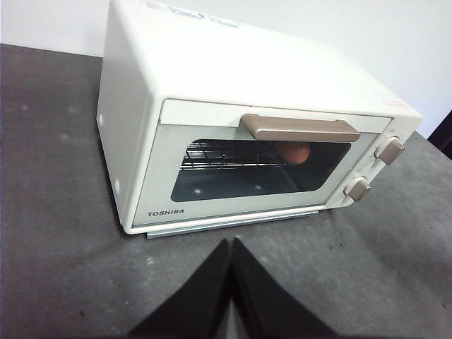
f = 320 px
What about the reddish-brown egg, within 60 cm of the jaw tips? yes
